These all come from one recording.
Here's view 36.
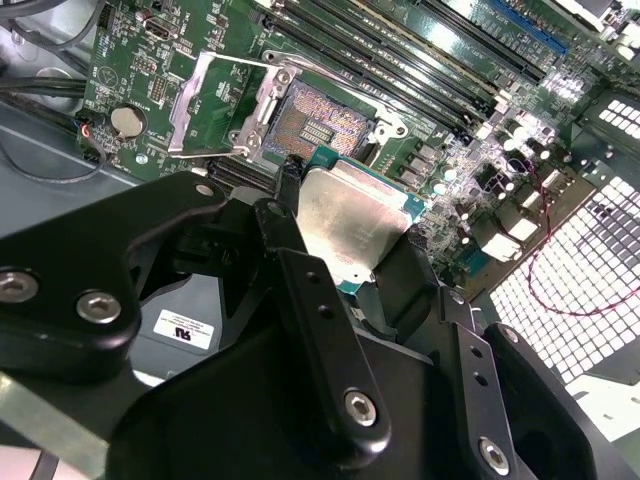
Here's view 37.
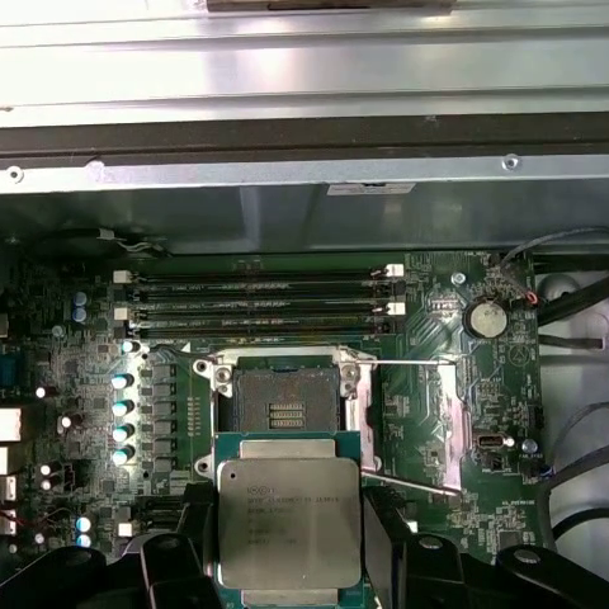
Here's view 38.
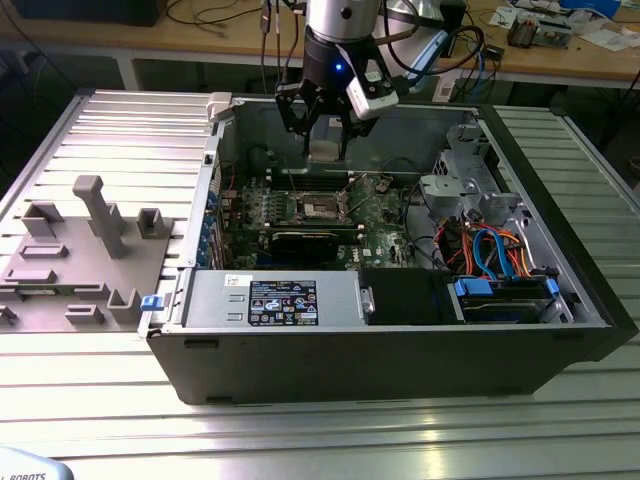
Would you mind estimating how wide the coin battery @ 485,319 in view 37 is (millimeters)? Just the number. 23
